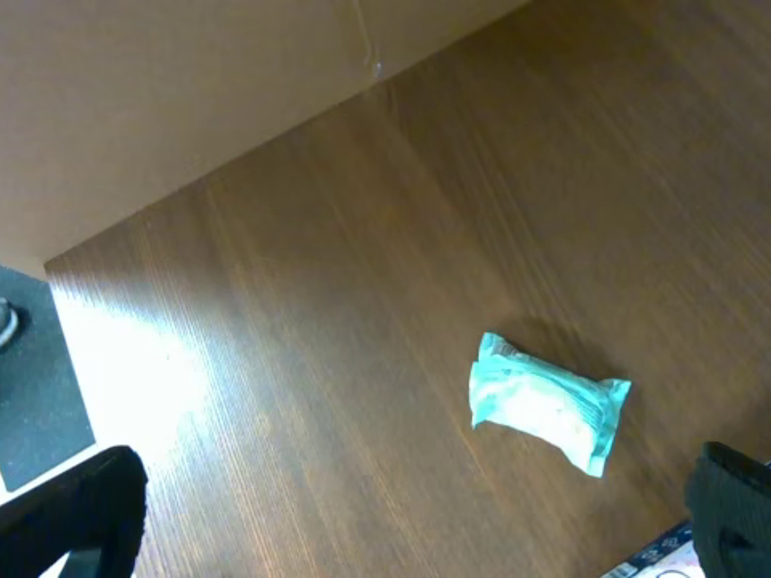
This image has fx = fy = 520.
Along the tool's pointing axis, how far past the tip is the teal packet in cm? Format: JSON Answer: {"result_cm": 24.4}
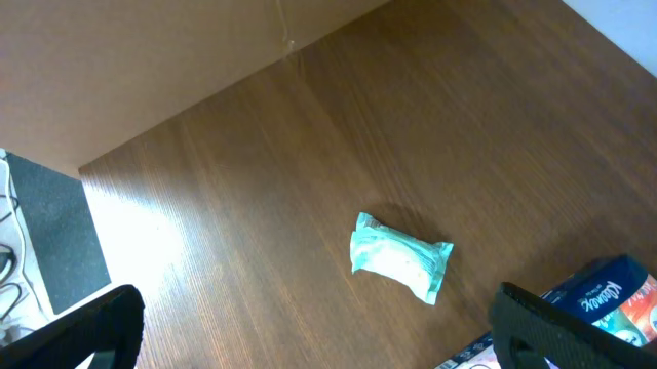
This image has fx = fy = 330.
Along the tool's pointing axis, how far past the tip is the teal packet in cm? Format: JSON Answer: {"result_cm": 24.4}
